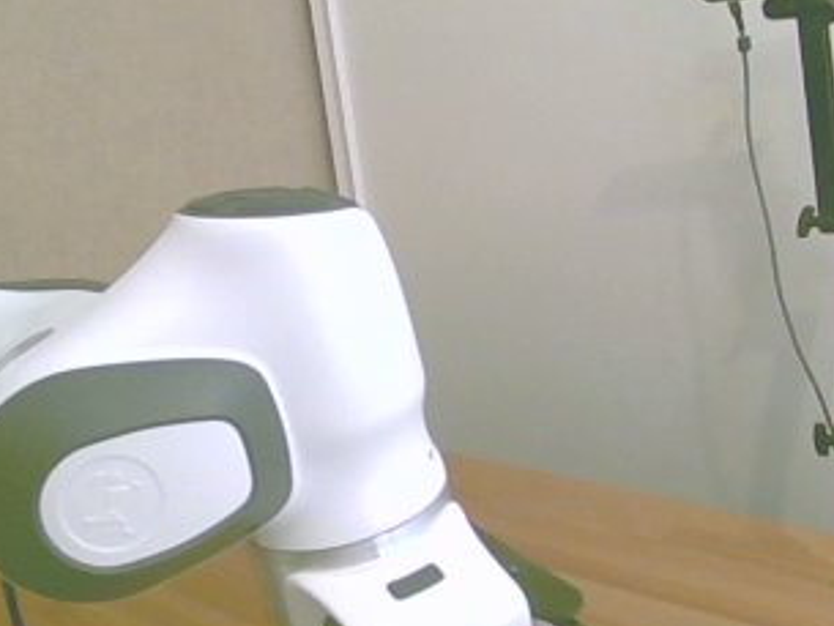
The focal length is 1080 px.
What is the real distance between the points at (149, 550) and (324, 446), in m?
0.07
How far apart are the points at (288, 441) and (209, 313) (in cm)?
5.4
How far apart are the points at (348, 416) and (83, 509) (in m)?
0.10
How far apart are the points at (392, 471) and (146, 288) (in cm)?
11.5
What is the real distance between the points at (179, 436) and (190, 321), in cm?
4.2
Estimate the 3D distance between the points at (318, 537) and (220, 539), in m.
0.05
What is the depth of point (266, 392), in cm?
37.6
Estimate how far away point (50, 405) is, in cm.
35.3
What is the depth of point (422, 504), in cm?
41.8
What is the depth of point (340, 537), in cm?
40.6
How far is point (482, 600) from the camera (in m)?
0.39
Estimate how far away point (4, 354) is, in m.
0.41
